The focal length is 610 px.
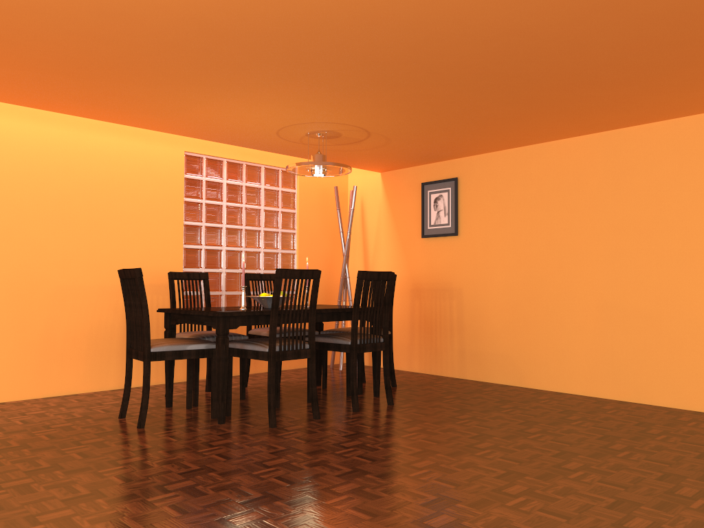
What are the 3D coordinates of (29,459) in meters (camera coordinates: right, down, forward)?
(-1.32, 0.80, 2.49)

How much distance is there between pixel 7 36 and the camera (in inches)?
97.0

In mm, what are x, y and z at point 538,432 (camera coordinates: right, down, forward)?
(914, 823, 2986)

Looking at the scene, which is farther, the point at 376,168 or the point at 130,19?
the point at 376,168

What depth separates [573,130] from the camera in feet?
12.8

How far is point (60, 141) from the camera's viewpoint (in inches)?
156

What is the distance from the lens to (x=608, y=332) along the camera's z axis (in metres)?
3.88

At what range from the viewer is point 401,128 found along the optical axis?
3.89 m

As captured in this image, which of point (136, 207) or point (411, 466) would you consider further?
point (136, 207)

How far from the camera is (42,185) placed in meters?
3.87

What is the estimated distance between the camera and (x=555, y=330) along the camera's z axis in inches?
163

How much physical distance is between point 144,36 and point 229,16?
0.42 m

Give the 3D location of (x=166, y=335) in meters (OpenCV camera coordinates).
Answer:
(-1.09, 0.42, 3.57)

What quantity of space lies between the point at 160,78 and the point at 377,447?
201 cm

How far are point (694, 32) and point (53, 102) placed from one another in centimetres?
314

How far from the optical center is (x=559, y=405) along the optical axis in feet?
12.0

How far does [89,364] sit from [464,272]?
2763 mm

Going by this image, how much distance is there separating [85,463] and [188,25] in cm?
178

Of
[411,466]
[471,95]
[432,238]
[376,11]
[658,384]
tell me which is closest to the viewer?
[376,11]

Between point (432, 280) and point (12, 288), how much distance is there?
2.98 m

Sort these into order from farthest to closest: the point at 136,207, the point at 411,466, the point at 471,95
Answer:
the point at 136,207, the point at 471,95, the point at 411,466

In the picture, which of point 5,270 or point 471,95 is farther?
point 5,270

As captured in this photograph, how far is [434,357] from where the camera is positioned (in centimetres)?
490
